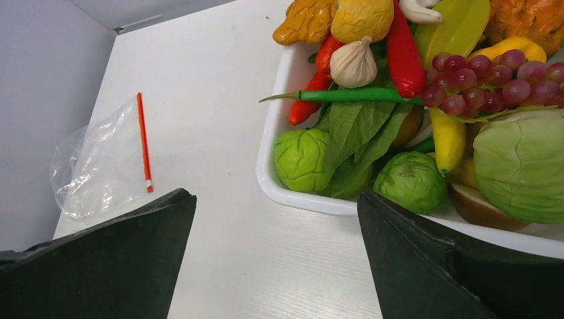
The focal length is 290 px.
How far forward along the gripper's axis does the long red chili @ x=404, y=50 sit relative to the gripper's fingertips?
17.4 centimeters
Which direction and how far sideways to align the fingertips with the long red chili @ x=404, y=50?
12.1 centimeters right
